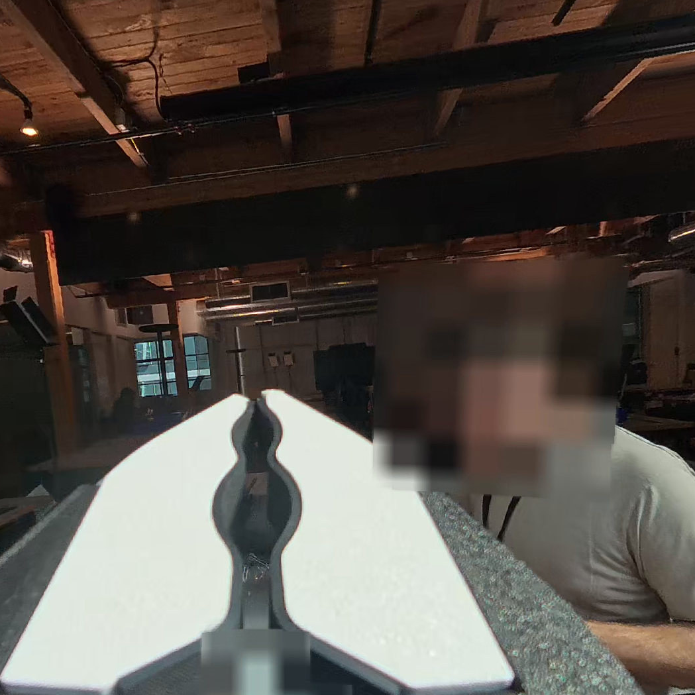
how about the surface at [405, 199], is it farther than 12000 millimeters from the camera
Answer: No.
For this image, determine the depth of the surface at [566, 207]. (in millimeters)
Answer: Approx. 5320 millimeters.
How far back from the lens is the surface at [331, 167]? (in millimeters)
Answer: Approx. 5210 millimeters.
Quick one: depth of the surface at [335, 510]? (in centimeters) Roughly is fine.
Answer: Approx. 9 centimeters.
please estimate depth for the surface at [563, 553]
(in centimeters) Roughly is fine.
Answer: Approx. 94 centimeters.
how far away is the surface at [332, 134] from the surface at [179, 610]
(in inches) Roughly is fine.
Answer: Approx. 216 inches.
